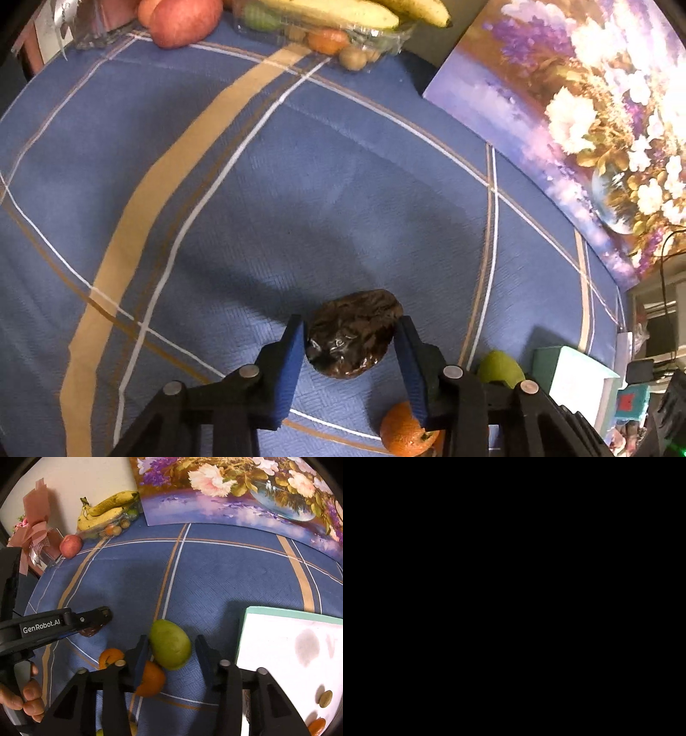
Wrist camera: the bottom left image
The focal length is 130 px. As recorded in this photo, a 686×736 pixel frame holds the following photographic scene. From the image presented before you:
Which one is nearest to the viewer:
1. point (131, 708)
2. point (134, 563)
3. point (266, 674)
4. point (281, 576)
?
point (266, 674)

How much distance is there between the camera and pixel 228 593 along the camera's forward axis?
0.146m

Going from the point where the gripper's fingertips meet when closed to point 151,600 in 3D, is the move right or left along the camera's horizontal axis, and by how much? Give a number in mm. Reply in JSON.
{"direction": "left", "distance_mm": 26}

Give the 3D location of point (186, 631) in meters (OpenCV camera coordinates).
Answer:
(0.017, 0.030, 0.140)

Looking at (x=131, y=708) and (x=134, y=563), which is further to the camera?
(x=134, y=563)

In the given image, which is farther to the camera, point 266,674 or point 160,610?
point 160,610

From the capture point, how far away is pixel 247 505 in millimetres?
162

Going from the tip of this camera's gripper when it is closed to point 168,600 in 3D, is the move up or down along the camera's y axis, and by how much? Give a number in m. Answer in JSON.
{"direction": "up", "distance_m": 0.042}

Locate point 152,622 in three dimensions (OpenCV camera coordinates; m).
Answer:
(-0.022, 0.021, 0.154)

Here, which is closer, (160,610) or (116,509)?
(160,610)

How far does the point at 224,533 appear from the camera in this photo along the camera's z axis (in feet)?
0.650

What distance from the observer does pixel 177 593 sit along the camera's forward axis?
16.2 centimetres

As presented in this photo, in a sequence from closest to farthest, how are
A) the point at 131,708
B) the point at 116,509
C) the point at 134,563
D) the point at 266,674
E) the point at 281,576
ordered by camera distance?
the point at 266,674 → the point at 131,708 → the point at 281,576 → the point at 134,563 → the point at 116,509

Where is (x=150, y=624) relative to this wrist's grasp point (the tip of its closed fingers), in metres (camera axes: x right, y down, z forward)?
(-0.025, -0.013, 0.024)

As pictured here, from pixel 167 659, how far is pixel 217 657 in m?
0.044

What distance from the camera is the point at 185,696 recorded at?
0.361 ft

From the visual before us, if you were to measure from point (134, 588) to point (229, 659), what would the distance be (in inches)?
5.93

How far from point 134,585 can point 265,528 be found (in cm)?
27.4

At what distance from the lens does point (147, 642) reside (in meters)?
0.109

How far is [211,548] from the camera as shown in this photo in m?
0.185

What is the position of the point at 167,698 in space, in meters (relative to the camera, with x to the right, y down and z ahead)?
(-0.003, 0.099, 0.112)

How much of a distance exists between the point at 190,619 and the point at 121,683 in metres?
0.103

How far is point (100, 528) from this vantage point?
26.6cm

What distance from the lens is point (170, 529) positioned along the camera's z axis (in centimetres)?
23.4

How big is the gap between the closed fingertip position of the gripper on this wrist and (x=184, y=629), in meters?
0.021

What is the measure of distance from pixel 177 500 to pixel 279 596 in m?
0.244
